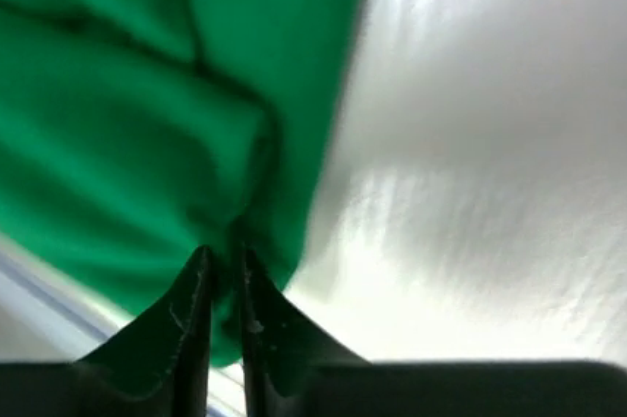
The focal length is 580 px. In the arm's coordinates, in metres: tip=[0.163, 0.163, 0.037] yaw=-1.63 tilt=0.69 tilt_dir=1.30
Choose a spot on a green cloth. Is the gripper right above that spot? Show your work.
Green cloth: at (104, 44)
Spot straight below the gripper: (222, 261)
Offset right in the image ~ -0.049 m
Offset up in the image ~ 0.041 m
Image right, in the arm's axes = (cos(yaw), sin(yaw)) = (cos(-1.63), sin(-1.63)) = (-0.059, -0.998)
Image up, in the arm's axes = (-sin(yaw), cos(yaw)) = (0.998, -0.059)
Move = offset right * image right + offset up * image up = -0.049 * (-0.059, -0.998) + 0.041 * (0.998, -0.059) = (0.044, 0.046) m
Target = tip + move = (0.163, 0.163) + (0.044, 0.046) = (0.207, 0.209) m
Length of the move = sqrt(0.044**2 + 0.046**2) = 0.064 m
Lined up (within 0.02 m)? 0.064 >= 0.02, so no
